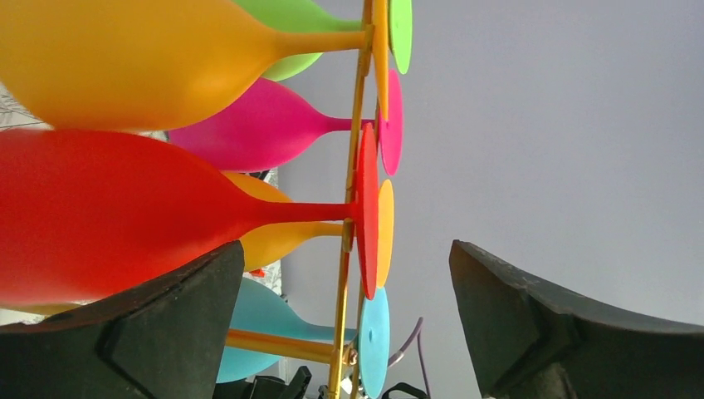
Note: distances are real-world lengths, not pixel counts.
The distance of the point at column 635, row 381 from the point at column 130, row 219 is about 16 centimeters.
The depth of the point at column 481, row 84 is 71 centimeters.
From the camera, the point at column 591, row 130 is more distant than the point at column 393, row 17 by 43 centimeters.
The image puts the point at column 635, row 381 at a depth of 6 centimeters.
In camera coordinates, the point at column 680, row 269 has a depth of 69 centimeters.
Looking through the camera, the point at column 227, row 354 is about 24 centimeters away.
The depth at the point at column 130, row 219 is 14 centimeters.
